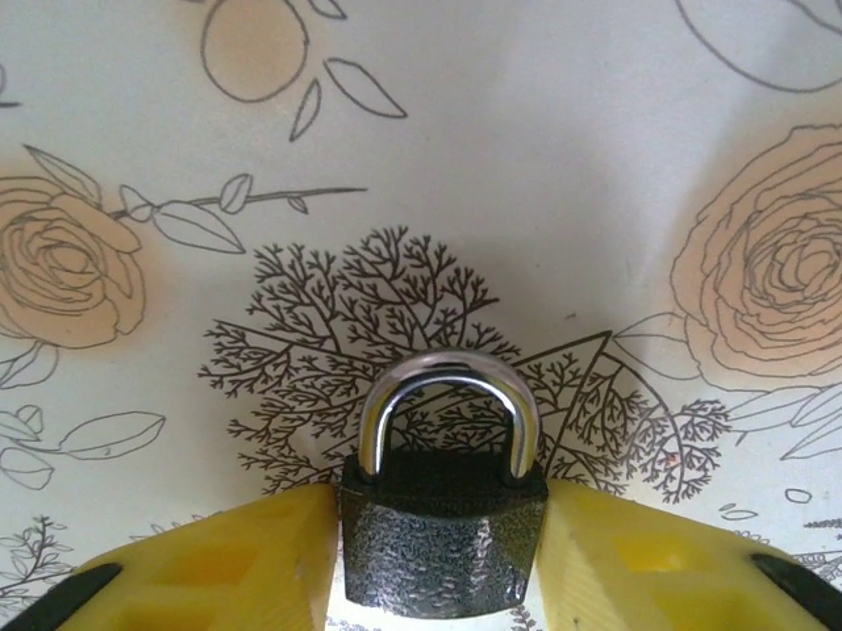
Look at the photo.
fingers -> the shackle at [451, 367]: lateral, vertical, depth? Report lengths in millimeters.
Answer:
2 to the right, then 33 up, then 6 back
Tell me the distance between the camera and the padlock at [440, 525]. Report lengths in millimeters. Digits only.
Answer:
79
